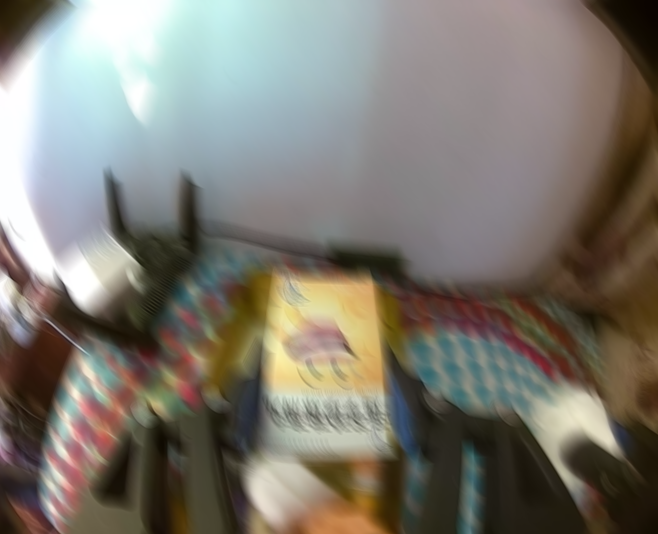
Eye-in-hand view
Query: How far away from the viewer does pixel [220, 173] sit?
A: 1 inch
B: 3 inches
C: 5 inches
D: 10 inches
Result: D
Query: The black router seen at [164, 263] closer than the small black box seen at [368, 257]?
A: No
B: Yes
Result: B
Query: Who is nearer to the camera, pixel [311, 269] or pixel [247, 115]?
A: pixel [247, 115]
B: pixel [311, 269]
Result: A
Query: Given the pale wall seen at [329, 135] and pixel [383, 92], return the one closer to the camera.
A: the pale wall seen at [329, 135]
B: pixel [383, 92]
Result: B
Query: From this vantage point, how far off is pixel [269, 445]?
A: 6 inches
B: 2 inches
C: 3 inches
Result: C
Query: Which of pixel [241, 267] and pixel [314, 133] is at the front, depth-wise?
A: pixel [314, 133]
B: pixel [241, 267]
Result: A
